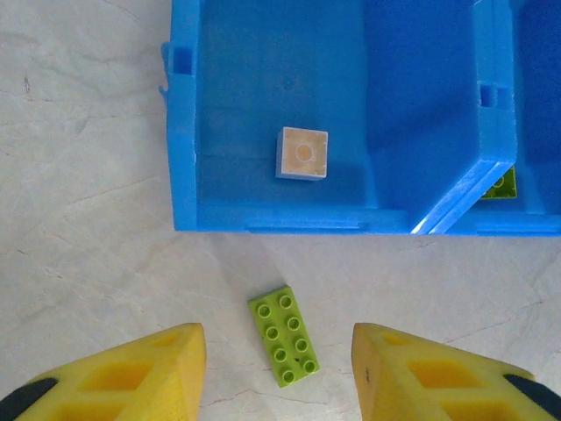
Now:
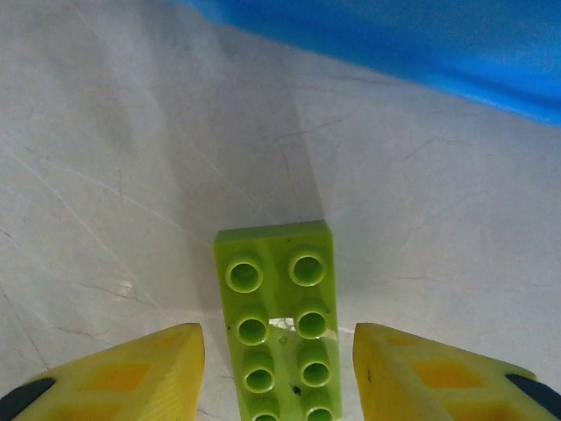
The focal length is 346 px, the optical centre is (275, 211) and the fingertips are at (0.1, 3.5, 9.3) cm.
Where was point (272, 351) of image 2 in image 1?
[282, 341]
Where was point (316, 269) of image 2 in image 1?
[289, 301]
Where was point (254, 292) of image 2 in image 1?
[269, 316]
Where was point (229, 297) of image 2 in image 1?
[260, 321]
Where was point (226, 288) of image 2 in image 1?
[258, 317]
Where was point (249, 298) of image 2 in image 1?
[268, 320]
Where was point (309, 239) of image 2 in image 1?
[283, 291]
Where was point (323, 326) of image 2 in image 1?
[298, 323]
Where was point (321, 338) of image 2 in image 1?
[299, 329]
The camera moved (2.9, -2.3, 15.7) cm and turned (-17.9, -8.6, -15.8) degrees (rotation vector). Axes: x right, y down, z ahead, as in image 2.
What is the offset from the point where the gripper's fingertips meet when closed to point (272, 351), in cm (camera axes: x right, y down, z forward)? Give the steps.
In image 1: (282, 341)
Lens distortion: small
With the camera's turn undone = (282, 341) rotated by (17.9, 8.6, 15.8) degrees = (313, 233)
Disparity in y = 233 - 351 = -118 px
Pixels from centre = 233 - 211 = 22 px
Depth = (focal length * move down - pixels from centre * move ahead) / disparity = (346 * (-2.3) - 22 * 15.7) / (-118) = (-795.8 - 345.4) / (-118) = -1141.2 / (-118) = 9.7 cm
Right of the camera = (x - centre x) * depth / focal length = (272 - 275) * 9.7 / 346 = -0.1 cm
Down from the camera = (y - centre y) * depth / focal length = (351 - 211) * 9.7 / 346 = 3.9 cm
From the fingertips = (right, down, depth) - fingertips = (-0.1, 3.9, 9.7) - (0.1, 3.5, 9.3) = (-0.2, 0.4, 0.4) cm
Between the fingers? yes
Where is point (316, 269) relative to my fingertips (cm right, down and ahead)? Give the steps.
In image 1: (289, 301)
Lens distortion: small
With the camera's turn undone = (289, 301) rotated by (17.9, 8.6, 15.8) degrees = (330, 200)
Disparity in y = 200 - 269 = -69 px
Pixels from centre = 200 - 211 = -11 px
Depth = (focal length * move down - pixels from centre * move ahead) / disparity = (346 * (-2.3) - (-11) * 15.7) / (-69) = (-795.8 - (-172.7)) / (-69) = -623.1 / (-69) = 9.0 cm
Right of the camera = (x - centre x) * depth / focal length = (316 - 275) * 9.0 / 346 = 1.1 cm
Down from the camera = (y - centre y) * depth / focal length = (269 - 211) * 9.0 / 346 = 1.5 cm
From the fingertips = (right, down, depth) - fingertips = (1.1, 1.5, 9.0) - (0.1, 3.5, 9.3) = (1.0, -2.0, -0.3) cm
Between the fingers? no
